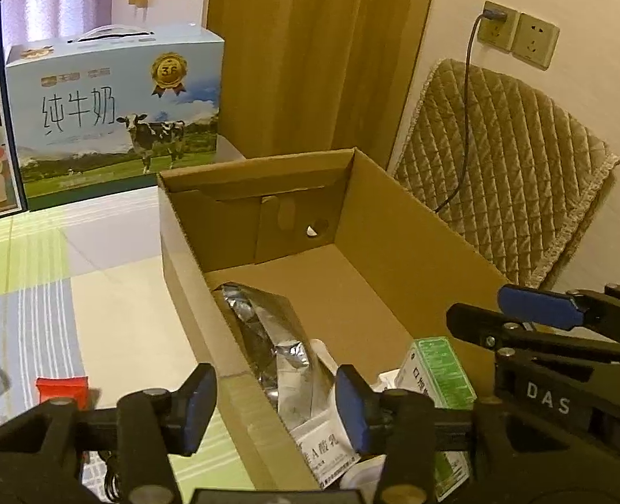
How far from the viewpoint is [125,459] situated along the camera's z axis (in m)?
0.07

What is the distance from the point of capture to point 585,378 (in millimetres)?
127

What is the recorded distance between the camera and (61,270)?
41.0 centimetres

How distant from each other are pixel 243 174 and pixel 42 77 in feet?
0.88

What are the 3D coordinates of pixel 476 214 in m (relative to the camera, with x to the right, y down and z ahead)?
(0.320, -0.073, 0.780)

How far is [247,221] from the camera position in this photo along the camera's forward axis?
1.407 feet

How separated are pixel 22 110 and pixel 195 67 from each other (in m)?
0.22

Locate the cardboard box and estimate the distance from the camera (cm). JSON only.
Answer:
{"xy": [415, 223], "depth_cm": 39.2}

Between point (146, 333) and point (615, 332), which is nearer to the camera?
point (615, 332)

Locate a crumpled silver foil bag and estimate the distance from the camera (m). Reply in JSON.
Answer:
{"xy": [276, 338], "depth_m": 0.317}

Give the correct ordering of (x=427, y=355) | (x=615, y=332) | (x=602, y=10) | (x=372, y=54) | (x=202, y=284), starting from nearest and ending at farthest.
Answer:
1. (x=615, y=332)
2. (x=202, y=284)
3. (x=427, y=355)
4. (x=602, y=10)
5. (x=372, y=54)

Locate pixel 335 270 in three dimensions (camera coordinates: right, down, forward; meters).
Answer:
(0.029, 0.020, 0.489)

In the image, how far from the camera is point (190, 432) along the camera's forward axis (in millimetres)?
95

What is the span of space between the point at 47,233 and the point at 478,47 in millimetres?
821

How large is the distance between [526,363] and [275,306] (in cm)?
24.1

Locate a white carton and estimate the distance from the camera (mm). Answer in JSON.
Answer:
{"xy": [328, 454], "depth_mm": 247}

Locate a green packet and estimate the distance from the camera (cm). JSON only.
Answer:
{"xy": [441, 379], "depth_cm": 28.7}

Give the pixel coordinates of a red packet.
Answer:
[62, 391]

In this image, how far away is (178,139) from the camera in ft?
1.76

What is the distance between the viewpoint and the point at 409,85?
0.92m

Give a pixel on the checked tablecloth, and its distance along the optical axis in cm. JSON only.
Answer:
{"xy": [80, 275], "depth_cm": 41.2}

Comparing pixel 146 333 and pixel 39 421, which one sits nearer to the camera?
pixel 39 421

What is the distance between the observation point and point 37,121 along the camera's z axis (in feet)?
1.36
